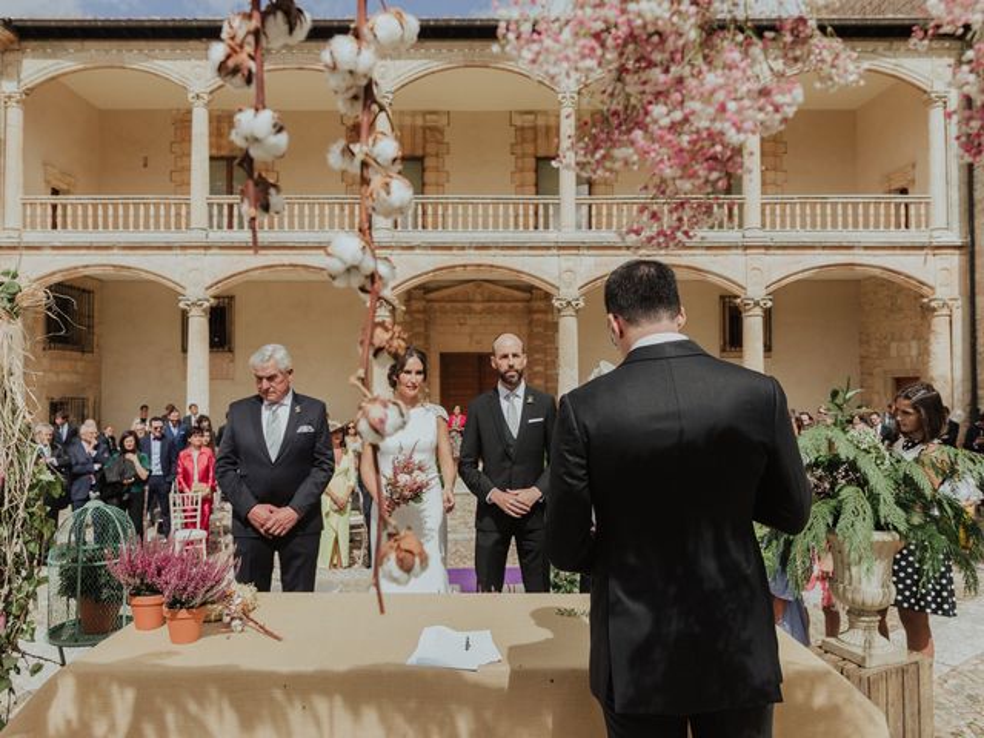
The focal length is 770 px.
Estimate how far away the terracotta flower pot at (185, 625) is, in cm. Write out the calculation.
Edges: (165, 615), (205, 614)
Actual span ~ 14.0 cm
Span in pixels = sqrt((205 - 165)**2 + (615 - 614)**2) = 40 px
Depth = focal length * actual span / span in pixels = 770 * 14.0 / 40 = 269.5 cm
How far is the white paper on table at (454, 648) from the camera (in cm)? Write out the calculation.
Edges: (412, 651), (501, 659)
Actual span ~ 29.3 cm
Span in pixels = sqrt((501 - 412)**2 + (659 - 651)**2) = 89 px
Depth = focal length * actual span / span in pixels = 770 * 29.3 / 89 = 253.5 cm
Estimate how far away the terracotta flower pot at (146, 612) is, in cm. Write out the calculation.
Edges: (146, 595), (146, 631)
Actual span ~ 13.0 cm
Span in pixels = 631 - 595 = 36 px
Depth = focal length * actual span / span in pixels = 770 * 13.0 / 36 = 278.1 cm
